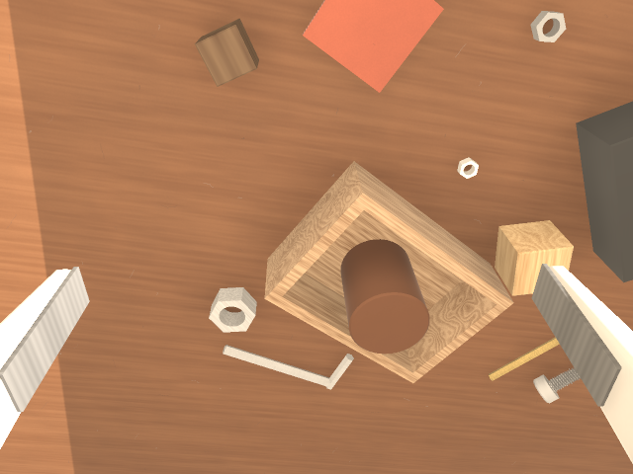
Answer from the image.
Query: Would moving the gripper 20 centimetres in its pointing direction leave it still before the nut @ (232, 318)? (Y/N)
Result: N.
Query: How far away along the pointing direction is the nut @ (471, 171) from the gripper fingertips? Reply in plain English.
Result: For the fingertips to be even with the nut @ (471, 171), the arm must advance 15.7 centimetres.
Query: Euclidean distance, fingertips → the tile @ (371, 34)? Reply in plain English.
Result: Distance from the fingertips to the tile @ (371, 34): 16.1 centimetres.
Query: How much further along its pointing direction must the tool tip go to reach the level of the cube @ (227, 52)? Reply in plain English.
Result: Ignoring sideways offset, the cube @ (227, 52) is ahead of the fingertips along the gripper's pointing direction by 13.6 centimetres.
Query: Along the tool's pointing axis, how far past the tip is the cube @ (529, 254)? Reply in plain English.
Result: Only counting the approach direction, the cube @ (529, 254) is forward of the fingertip plane by 13.0 centimetres.
